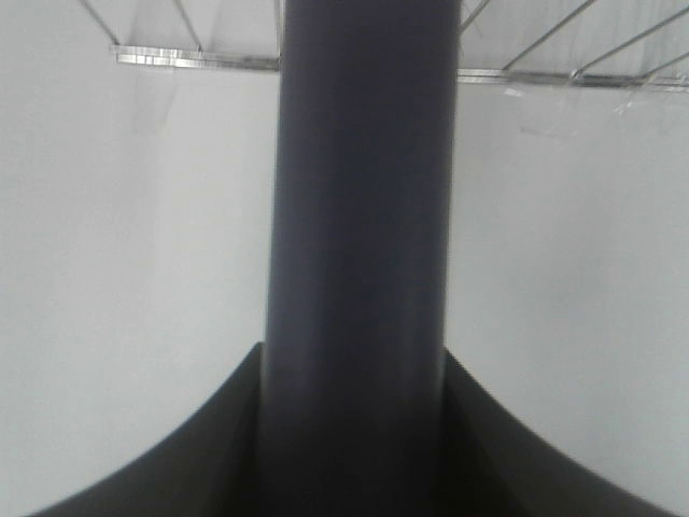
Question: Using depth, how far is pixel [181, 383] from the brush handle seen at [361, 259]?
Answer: Approximately 222 mm

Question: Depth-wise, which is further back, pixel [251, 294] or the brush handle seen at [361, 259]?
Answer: Pixel [251, 294]

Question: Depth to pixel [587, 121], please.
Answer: Approximately 281 mm

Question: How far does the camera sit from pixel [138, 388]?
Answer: Approximately 271 mm

